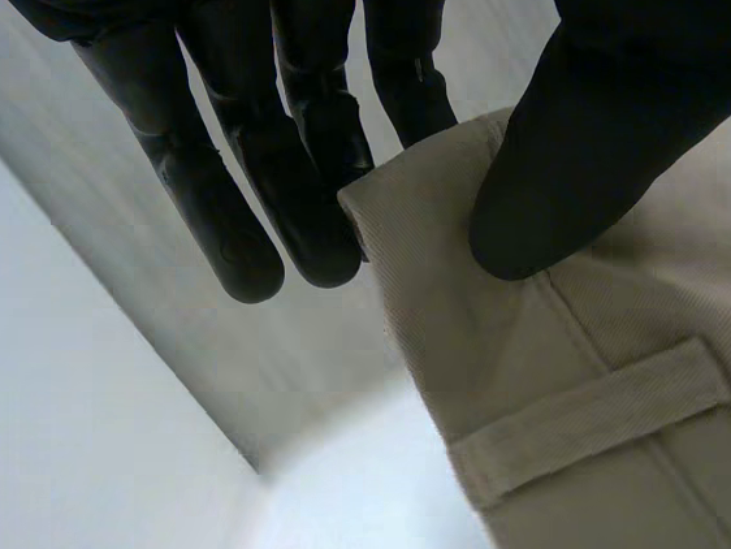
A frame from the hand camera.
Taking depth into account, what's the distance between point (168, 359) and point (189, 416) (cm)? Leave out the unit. 8.2
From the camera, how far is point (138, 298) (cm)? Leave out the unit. 64.6
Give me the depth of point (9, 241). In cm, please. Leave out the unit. 54.4
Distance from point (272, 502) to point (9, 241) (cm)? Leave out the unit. 40.1
